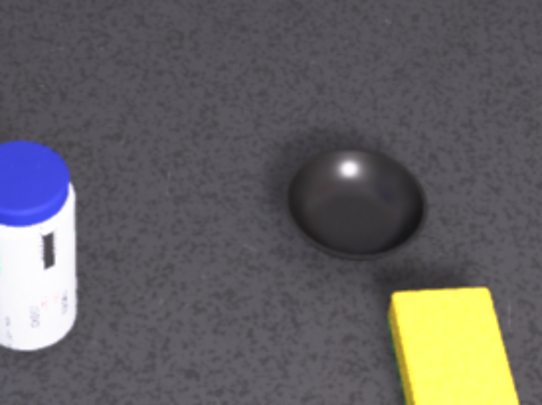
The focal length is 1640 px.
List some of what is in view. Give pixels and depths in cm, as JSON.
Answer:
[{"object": "sponge", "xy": [451, 366], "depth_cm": 98.1}, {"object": "bowl", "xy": [355, 204], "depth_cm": 109.3}, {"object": "jar", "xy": [22, 243], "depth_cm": 91.7}]

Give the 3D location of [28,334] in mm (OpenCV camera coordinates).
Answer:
(-145, 79, 984)

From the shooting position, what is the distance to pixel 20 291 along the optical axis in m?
0.950

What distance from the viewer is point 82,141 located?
1.116m

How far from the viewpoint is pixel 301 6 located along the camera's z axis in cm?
121.9

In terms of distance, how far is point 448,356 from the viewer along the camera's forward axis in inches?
38.82

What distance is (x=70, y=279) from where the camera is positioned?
38.30 inches

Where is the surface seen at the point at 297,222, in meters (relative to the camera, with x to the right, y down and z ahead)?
(0.017, 0.013, 1.064)

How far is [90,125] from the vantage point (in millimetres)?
1125

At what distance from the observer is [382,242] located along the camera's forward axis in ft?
3.520

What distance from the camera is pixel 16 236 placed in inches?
35.96
